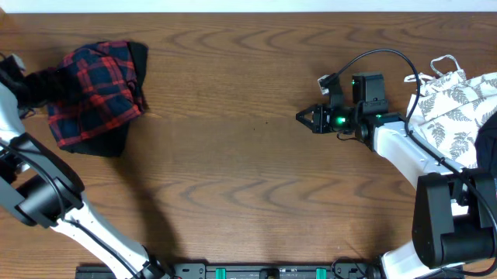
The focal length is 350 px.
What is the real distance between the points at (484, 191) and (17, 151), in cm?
62.8
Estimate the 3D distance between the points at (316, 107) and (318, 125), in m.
0.053
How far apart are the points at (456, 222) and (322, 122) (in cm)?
35.8
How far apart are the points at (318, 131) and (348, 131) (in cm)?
6.5
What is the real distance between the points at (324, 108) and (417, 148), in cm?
26.0
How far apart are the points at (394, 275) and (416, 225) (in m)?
0.198
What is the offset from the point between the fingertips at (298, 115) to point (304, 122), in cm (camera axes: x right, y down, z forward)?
1.2, 1.6, -2.3
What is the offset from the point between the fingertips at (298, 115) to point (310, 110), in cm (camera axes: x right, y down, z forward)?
2.1, -1.0, -4.2
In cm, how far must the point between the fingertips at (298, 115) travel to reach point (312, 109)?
5.7
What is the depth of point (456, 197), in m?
0.494
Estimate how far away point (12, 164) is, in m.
0.521
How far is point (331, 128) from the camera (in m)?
0.793
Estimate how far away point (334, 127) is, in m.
0.785
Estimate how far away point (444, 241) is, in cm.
45.4
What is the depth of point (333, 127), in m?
0.786
